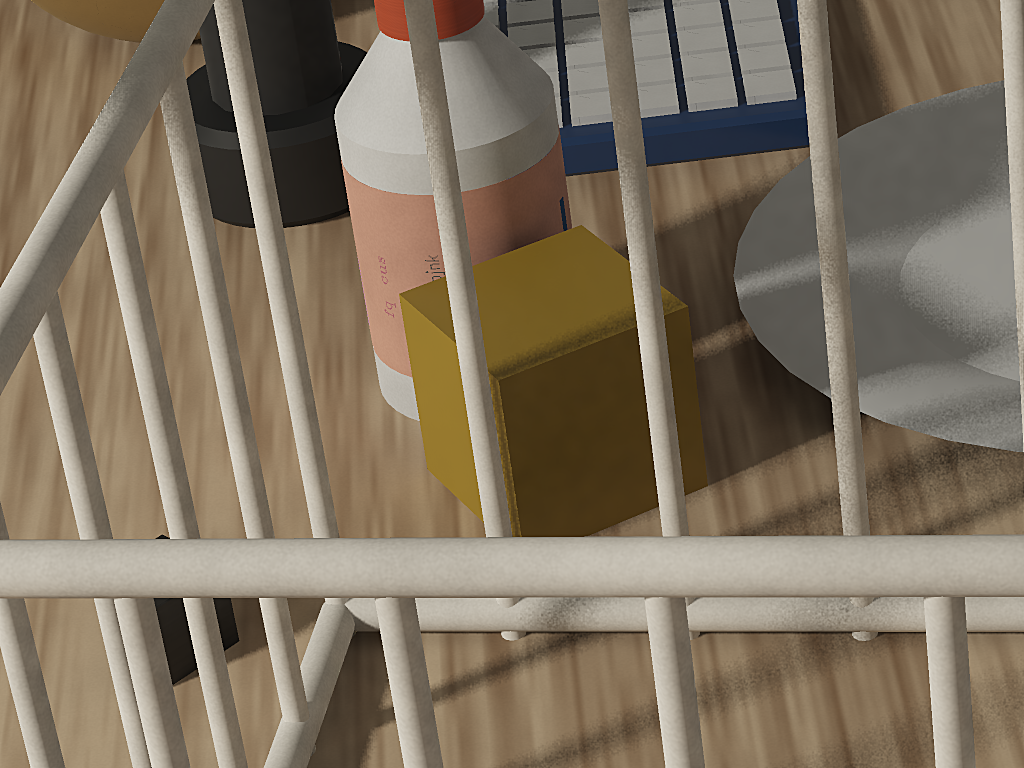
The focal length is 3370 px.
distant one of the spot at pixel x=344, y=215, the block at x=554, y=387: The spot at pixel x=344, y=215.
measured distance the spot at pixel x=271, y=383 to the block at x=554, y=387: 14.3 centimetres.
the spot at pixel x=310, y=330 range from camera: 103.0 centimetres.
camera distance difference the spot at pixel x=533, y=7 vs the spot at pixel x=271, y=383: 15.9 centimetres.
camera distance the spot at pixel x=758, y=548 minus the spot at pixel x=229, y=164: -52.7 centimetres.
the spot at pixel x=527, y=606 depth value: 87.4 centimetres.
